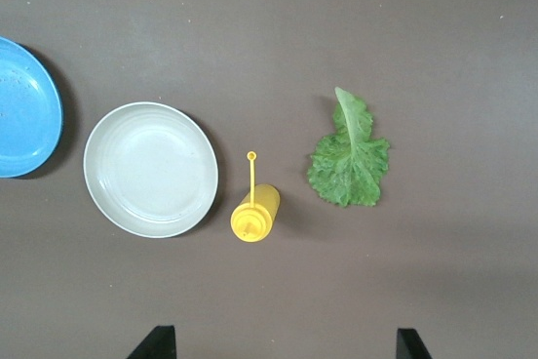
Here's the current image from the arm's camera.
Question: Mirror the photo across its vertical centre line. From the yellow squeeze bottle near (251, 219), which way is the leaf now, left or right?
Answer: Left

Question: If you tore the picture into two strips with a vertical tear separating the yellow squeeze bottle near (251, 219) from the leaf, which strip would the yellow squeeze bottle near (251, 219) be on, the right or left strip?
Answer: Left

